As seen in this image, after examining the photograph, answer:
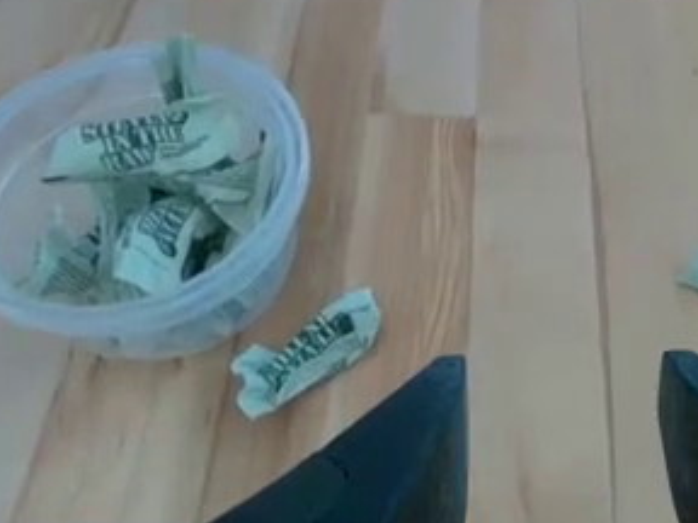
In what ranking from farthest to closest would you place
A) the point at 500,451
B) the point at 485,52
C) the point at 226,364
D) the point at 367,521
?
the point at 485,52 → the point at 226,364 → the point at 500,451 → the point at 367,521

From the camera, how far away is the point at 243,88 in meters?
0.267

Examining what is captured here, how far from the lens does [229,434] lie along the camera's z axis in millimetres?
253

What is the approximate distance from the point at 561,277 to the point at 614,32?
0.436ft

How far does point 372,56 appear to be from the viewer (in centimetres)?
34.0

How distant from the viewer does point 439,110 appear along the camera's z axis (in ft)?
1.043

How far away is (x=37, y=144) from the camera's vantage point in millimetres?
277

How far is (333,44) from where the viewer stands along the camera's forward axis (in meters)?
0.348

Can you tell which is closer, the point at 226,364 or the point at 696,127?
the point at 226,364

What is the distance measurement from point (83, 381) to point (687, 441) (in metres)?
0.221

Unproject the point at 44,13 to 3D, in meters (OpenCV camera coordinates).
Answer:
(-0.133, -0.111, 0.381)

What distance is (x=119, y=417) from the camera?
0.262m

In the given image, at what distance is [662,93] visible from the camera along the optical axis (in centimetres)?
30.8

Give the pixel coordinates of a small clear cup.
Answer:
(117, 194)

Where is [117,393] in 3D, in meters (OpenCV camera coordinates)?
(-0.071, 0.042, 0.267)

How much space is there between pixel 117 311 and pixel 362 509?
0.166m

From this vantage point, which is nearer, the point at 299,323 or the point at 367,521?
the point at 367,521

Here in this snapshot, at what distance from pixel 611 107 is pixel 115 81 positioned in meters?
0.185
